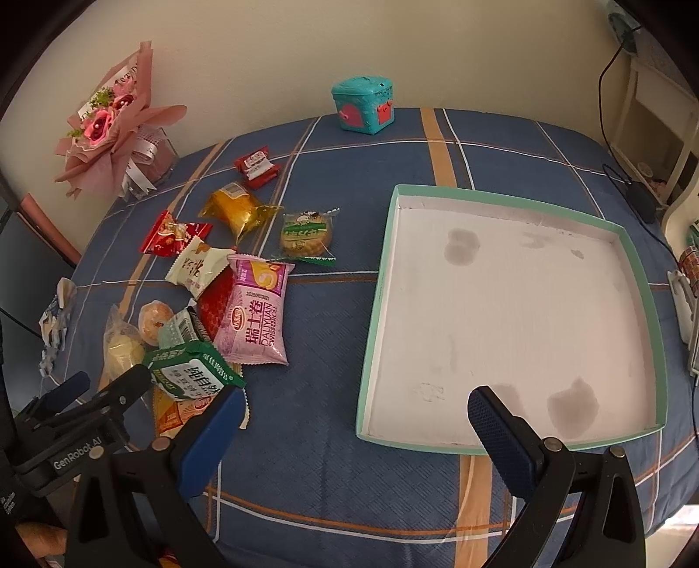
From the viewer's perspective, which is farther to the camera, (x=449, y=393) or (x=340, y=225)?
(x=340, y=225)

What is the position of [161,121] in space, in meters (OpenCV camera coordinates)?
(-0.354, -0.344, 0.308)

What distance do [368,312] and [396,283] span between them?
3.6 cm

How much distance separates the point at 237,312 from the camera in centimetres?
19.7

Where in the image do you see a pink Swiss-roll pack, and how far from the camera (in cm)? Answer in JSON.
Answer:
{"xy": [258, 310], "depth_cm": 20.3}

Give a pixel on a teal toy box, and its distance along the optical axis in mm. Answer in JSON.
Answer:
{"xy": [365, 105], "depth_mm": 315}

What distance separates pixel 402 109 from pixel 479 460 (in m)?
0.544

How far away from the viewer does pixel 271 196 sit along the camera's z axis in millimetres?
322

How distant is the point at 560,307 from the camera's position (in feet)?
0.634

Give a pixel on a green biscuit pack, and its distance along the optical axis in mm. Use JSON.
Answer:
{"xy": [192, 372], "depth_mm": 158}

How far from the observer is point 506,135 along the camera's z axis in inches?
12.76

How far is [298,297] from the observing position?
0.798 ft

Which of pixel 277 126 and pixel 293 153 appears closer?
pixel 293 153

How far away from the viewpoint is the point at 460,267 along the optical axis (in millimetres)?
229

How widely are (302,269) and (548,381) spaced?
243 millimetres

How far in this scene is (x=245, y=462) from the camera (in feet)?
0.590

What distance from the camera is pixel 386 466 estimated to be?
6.54 inches

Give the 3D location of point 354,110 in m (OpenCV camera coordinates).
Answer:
(0.002, -0.302, 0.331)

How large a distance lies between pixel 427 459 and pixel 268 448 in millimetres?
121

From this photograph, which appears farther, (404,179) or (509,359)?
(404,179)
